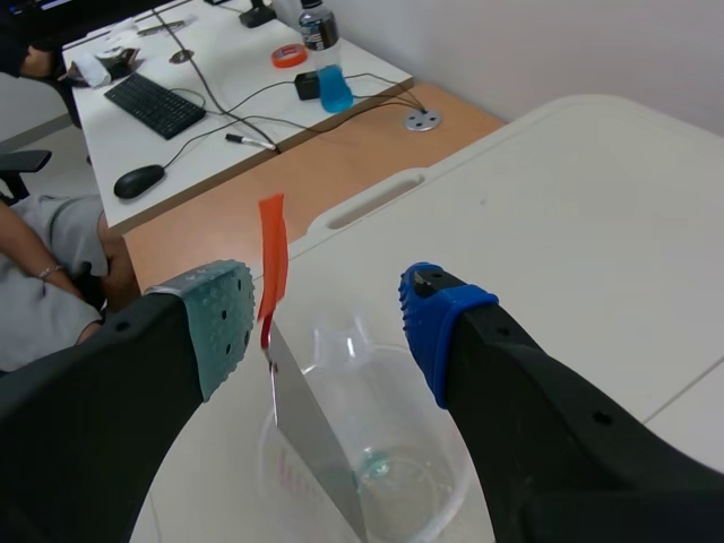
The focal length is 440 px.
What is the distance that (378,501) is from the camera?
10.04 inches

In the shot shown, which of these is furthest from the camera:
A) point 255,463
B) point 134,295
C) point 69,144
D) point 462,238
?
point 69,144

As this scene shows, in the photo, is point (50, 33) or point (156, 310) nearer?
point (156, 310)

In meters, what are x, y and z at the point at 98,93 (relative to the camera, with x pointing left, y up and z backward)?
(0.751, 0.489, -1.219)

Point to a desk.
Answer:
(205, 102)

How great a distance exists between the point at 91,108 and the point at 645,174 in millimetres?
1307

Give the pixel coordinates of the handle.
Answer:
[273,270]

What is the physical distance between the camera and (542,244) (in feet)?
1.168

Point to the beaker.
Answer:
[390, 468]

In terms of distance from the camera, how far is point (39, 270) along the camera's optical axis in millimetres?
1030

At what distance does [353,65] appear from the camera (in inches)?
41.00

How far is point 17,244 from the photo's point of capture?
3.298 ft

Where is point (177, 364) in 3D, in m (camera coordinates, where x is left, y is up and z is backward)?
(0.035, -0.018, -0.080)

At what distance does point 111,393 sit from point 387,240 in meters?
0.329

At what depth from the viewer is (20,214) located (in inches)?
42.16

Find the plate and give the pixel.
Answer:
[311,447]

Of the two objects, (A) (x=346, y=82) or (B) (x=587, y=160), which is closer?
(B) (x=587, y=160)

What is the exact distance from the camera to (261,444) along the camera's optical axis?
0.297m

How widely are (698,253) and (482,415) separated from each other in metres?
0.336

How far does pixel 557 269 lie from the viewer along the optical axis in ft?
1.111
